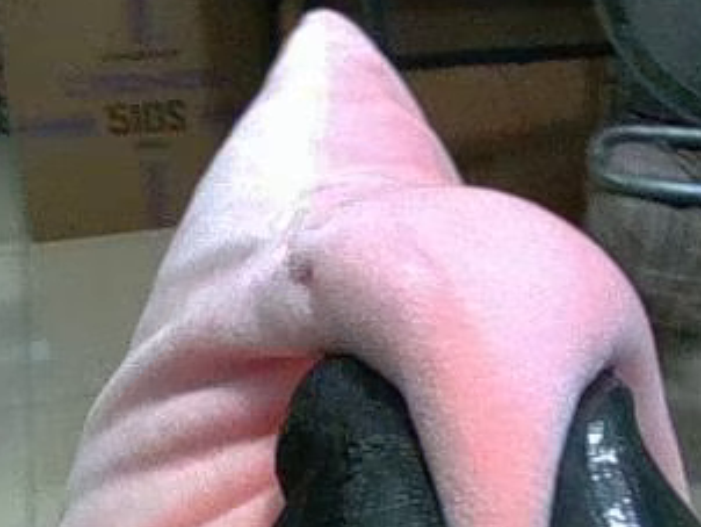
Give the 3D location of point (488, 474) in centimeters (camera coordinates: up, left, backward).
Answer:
(-1.4, -0.9, -6.3)

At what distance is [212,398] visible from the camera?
0.12 metres

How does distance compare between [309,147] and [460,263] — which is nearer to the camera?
[460,263]

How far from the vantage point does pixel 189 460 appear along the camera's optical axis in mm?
118

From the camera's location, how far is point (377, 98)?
7.50 inches

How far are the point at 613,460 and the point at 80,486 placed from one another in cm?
9.7

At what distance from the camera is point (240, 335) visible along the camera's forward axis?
0.11 metres

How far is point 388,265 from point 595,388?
0.063 feet

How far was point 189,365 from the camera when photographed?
0.12 m

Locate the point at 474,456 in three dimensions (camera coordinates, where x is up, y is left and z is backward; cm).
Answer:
(-1.3, -0.8, -6.4)

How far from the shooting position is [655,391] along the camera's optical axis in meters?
0.09

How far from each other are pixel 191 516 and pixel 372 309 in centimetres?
5.0

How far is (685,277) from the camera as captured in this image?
93.3cm

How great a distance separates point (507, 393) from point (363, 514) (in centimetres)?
1.4

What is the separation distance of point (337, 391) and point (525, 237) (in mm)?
22

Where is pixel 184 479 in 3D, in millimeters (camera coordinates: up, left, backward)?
(-27, 20, -117)

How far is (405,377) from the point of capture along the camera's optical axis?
70mm

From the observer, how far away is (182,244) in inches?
6.40
